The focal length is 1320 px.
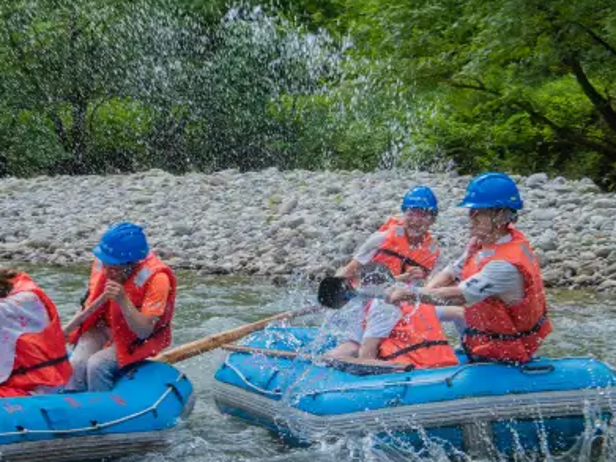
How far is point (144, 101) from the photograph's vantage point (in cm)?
2537

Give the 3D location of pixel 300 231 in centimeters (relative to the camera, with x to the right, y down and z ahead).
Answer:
(-9, 0, 1548)

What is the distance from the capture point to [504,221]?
23.0ft

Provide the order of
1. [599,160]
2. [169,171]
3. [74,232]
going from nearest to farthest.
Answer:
[74,232] → [599,160] → [169,171]

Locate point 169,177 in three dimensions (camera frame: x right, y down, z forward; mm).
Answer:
(-2158, -833, 20392)

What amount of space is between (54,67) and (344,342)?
1804 centimetres

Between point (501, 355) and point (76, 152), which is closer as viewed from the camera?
point (501, 355)

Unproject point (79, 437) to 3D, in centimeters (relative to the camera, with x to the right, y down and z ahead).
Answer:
(-128, 116, 735)

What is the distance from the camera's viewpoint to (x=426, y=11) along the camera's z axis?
61.1ft

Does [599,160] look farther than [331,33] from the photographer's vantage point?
No

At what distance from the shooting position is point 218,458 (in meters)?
7.77

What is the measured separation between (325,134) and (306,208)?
727 cm

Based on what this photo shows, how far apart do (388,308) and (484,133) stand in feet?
45.7

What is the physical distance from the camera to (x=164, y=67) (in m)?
25.6

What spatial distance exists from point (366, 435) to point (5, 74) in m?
19.5

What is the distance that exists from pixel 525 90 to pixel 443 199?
158 inches

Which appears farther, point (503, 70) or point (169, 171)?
point (169, 171)

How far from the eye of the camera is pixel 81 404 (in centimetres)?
744

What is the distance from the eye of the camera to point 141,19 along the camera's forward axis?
25655 millimetres

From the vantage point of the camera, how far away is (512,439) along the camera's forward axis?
285 inches

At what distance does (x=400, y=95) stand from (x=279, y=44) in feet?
14.1

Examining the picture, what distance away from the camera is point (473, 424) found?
724cm

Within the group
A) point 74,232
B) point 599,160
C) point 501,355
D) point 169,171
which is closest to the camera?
point 501,355
